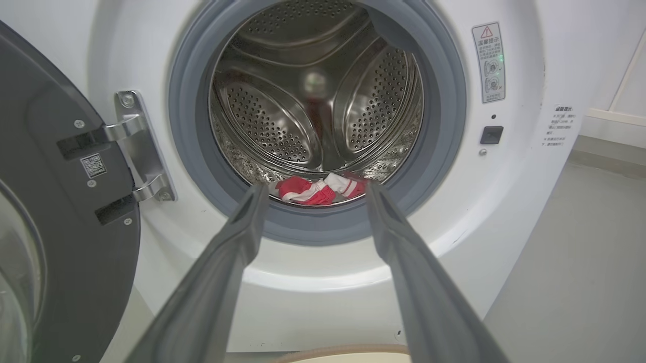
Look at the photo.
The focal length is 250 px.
The camera depth at the clothes seen at [318, 189] is 0.44 meters.
In terms of distance to the camera, between the point at [585, 233] and the point at [298, 205] the larger belongs to the point at [585, 233].
The estimated depth of the point at [327, 230] from the camera is 0.37 meters.
